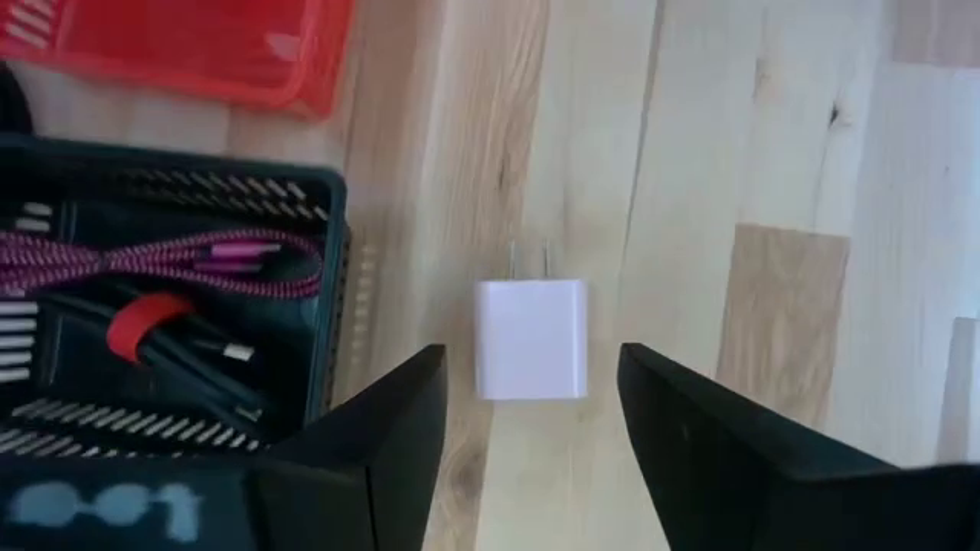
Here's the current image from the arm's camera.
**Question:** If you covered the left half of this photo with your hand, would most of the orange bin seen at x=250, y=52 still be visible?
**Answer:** no

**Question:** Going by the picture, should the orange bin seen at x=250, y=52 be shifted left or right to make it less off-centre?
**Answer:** right

